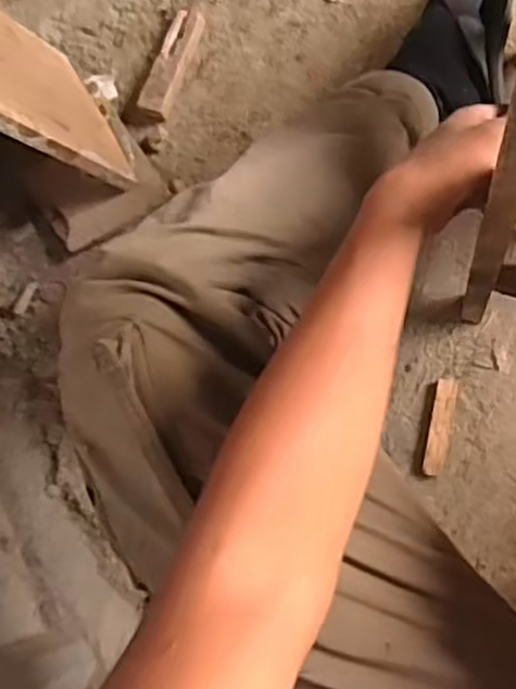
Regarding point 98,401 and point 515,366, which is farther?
point 515,366

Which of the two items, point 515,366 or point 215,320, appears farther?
point 515,366

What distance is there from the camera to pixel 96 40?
91.3cm

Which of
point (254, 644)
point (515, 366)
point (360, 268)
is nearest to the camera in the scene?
point (254, 644)

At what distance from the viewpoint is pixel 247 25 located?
89.0cm

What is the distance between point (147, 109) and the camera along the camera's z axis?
0.862m

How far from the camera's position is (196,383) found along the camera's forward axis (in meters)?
0.473

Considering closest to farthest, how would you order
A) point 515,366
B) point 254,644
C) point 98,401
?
point 254,644, point 98,401, point 515,366

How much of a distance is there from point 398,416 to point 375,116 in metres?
0.303

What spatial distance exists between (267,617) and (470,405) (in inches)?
19.56

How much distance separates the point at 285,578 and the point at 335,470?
0.191 ft

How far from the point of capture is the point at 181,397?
1.536 feet

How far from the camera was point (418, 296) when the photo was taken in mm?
805

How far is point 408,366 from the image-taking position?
78.9 cm

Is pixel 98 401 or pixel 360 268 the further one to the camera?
pixel 98 401

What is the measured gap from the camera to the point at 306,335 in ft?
1.306

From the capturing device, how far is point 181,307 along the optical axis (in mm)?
481

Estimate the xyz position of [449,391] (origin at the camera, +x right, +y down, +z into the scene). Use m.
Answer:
(0.198, 0.048, 0.771)

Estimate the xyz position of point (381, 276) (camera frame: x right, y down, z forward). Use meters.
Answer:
(0.071, -0.039, 0.423)

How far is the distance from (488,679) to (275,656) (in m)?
0.160

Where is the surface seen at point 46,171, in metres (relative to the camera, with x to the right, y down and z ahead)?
(-0.221, -0.189, 0.870)

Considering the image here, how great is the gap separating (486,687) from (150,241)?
33.5cm

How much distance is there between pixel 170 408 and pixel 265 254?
0.146 metres
